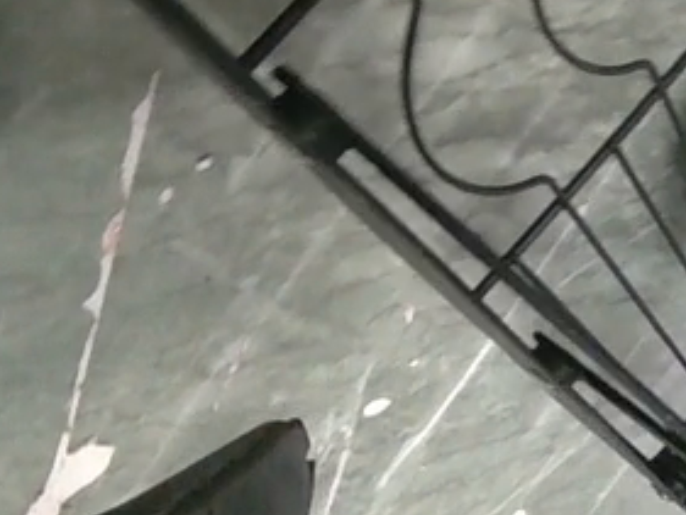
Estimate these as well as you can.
**What depth does the camera see the surface at x=91, y=338 at? Answer in a sentence.**
In camera coordinates, the surface at x=91, y=338 has a depth of 22.3 centimetres.

**depth of the surface at x=252, y=381
Answer in a sentence.**
In this image, the depth of the surface at x=252, y=381 is roughly 25.4 centimetres.

**For this photo, is the surface at x=286, y=369 or the surface at x=142, y=281 closer to the camera? Answer in a sentence.**
Between the surface at x=286, y=369 and the surface at x=142, y=281, the one that comes first in depth is the surface at x=142, y=281.

